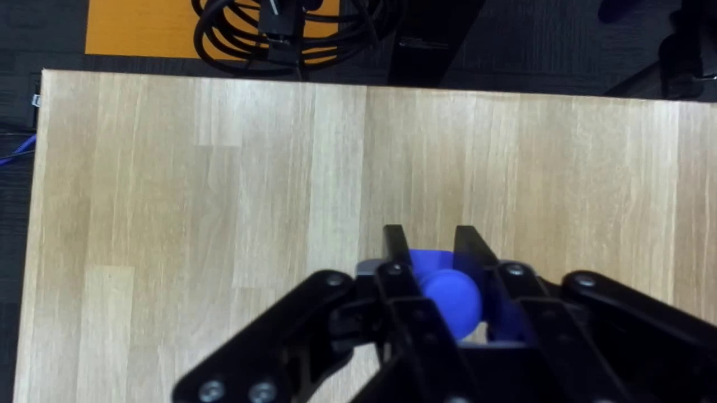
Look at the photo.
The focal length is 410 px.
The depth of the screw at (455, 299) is 0.136 metres.
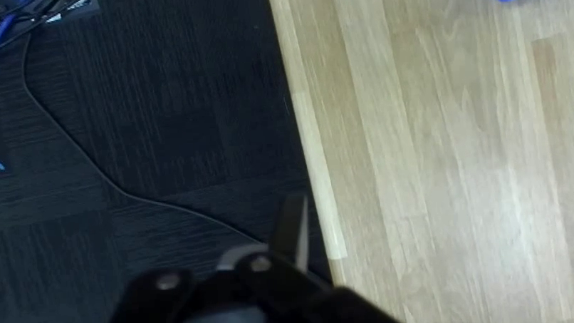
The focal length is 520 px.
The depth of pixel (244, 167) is 1.155 metres.
